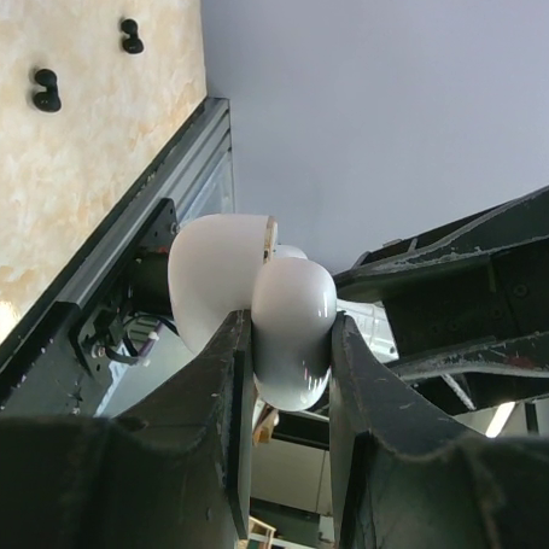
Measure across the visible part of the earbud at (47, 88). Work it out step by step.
True size ~ 2.6 cm
Endpoints: (47, 69), (47, 111)
Size in pixels = 111 - 69 = 42 px
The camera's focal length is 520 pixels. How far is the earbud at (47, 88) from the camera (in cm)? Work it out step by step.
Distance = focal length * true size / size in pixels = 520 * 2.6 / 42 = 32.2 cm
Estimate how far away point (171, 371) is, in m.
0.677
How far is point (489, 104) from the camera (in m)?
0.629
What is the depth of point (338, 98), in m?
0.673
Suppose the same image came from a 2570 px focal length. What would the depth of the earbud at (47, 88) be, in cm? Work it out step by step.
Distance = focal length * true size / size in pixels = 2570 * 2.6 / 42 = 159.1 cm
